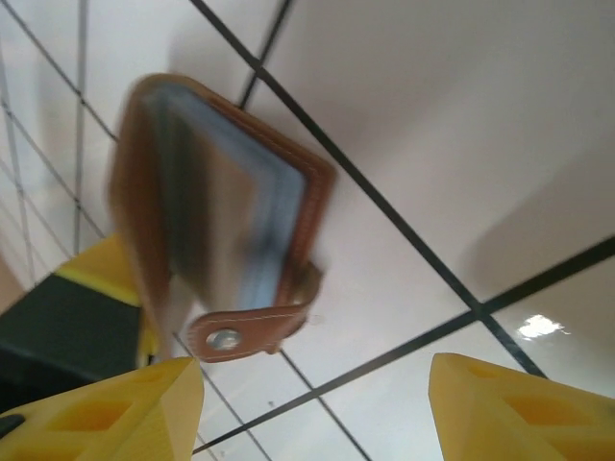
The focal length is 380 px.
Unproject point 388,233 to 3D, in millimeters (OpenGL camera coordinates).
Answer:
(25, 0, -116)

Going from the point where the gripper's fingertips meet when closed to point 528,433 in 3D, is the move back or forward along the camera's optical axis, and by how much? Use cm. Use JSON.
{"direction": "back", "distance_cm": 3.6}

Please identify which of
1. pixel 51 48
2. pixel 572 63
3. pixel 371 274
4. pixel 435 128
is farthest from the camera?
pixel 51 48

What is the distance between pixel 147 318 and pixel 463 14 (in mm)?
148

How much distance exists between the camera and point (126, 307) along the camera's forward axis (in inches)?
5.95

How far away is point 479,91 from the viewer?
0.08 meters

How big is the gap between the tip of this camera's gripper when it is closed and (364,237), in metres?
0.05

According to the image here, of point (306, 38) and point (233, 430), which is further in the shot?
point (233, 430)

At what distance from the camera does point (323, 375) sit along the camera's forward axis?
167 mm

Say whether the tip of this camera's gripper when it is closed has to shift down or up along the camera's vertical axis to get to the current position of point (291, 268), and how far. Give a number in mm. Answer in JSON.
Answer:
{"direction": "up", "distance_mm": 22}

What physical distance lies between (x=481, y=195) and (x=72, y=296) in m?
0.15

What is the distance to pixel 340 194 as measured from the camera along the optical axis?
121 millimetres

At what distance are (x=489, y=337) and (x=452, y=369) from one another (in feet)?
0.11

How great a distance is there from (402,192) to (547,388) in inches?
2.26

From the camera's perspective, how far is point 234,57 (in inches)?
4.95

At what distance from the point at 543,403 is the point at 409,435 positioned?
88 mm

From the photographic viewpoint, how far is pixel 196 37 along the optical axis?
13.3 centimetres

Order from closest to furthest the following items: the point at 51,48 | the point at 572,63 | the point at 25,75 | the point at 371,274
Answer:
the point at 572,63 < the point at 371,274 < the point at 51,48 < the point at 25,75

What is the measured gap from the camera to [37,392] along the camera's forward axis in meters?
0.14

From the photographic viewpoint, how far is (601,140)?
0.07 metres

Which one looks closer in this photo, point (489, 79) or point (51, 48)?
point (489, 79)

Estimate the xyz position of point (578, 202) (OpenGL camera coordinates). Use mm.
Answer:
(58, 7, -81)

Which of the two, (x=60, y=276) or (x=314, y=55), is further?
(x=60, y=276)

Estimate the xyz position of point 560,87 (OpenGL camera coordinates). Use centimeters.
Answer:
(5.1, 2.9, -7.5)

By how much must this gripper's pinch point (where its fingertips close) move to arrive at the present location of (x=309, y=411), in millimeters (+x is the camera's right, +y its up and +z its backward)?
(-1, -53, -94)

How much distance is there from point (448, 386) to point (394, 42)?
0.265 ft

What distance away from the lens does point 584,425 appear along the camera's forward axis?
0.06 meters
